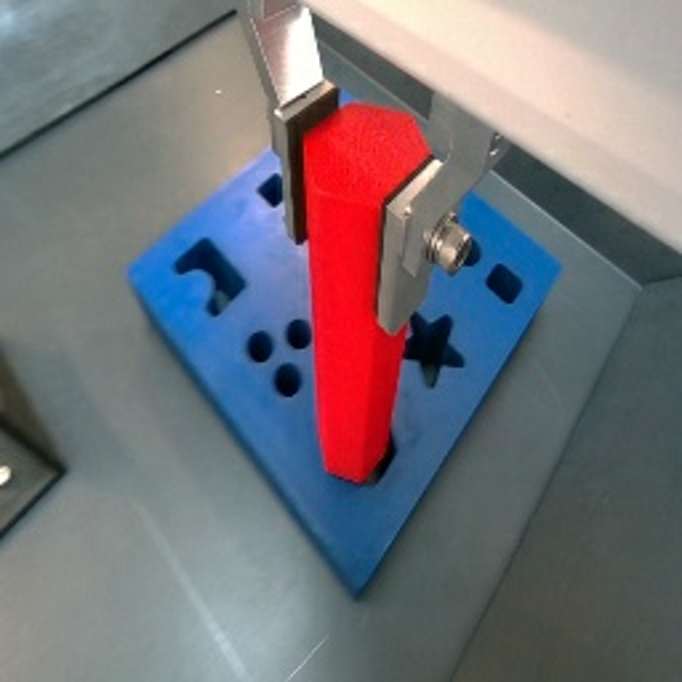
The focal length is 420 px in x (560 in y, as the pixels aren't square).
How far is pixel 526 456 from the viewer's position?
0.983ft

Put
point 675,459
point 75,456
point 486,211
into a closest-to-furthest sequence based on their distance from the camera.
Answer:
point 675,459 → point 75,456 → point 486,211

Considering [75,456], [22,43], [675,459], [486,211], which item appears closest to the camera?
[675,459]

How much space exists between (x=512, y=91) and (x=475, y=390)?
211 mm

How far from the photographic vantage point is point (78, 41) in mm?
436

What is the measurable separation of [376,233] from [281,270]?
0.615ft

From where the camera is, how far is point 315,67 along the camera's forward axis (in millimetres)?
128

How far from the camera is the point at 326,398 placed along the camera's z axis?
189mm

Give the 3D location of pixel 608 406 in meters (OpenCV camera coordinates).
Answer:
(0.197, 0.035, 0.295)

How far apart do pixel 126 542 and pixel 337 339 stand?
0.20 m

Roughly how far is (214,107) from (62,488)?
1.041 ft

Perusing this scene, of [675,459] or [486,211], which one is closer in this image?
[675,459]

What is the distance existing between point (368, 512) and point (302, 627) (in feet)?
0.24

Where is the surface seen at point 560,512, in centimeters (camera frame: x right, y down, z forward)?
(14.6, 8.3, 26.5)

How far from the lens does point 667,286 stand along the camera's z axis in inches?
13.39

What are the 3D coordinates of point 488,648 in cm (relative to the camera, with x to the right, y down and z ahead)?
(9.0, 13.3, 23.8)

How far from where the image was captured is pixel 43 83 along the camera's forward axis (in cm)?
42.2

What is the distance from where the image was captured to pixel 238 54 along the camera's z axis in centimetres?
48.6

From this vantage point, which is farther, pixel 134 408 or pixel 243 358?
pixel 134 408

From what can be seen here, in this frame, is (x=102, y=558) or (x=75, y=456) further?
(x=75, y=456)

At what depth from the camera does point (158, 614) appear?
25.5 cm

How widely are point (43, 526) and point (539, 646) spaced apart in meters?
0.31

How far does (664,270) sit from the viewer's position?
0.35 meters
